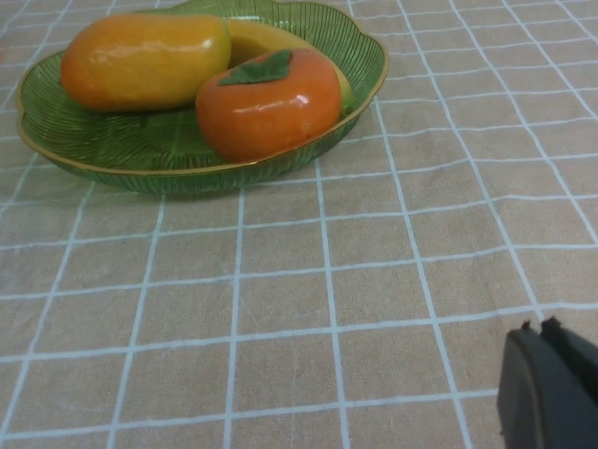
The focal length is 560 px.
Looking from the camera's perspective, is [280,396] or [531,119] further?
[531,119]

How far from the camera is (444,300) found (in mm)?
277

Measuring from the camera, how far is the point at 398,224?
1.054 feet

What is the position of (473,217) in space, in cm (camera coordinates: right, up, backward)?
(10.0, 0.4, -32.0)

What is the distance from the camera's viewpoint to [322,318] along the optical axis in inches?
10.83

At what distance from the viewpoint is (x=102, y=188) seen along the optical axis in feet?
1.205

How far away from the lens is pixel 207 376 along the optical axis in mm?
257

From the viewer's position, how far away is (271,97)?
321mm

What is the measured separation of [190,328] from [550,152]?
9.81 inches

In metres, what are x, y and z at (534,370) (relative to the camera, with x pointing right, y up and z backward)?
(0.038, -0.024, -0.091)

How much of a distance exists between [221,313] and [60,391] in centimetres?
7.9

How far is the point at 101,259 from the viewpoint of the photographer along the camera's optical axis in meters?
0.318

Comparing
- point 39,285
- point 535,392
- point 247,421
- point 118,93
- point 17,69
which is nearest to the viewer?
point 535,392

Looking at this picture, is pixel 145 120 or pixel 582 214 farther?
pixel 145 120

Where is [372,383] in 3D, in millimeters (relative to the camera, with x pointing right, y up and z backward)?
(32, -70, -247)

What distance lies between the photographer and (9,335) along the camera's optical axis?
284mm

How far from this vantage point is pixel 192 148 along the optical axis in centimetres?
39.0

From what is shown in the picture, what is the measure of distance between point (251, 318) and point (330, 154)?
0.142 m

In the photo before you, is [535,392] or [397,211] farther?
[397,211]

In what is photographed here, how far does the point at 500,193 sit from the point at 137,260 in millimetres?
214

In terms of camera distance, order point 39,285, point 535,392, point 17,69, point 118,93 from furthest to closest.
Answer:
point 17,69
point 118,93
point 39,285
point 535,392

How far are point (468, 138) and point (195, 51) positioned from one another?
192 millimetres

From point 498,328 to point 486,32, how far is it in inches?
12.79
